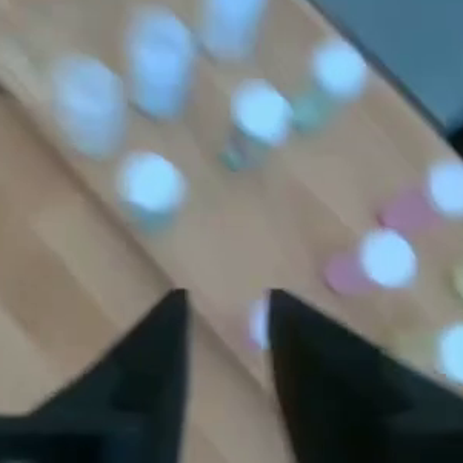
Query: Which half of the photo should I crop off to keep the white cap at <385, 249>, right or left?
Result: left
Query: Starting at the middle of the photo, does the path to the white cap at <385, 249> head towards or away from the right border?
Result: towards
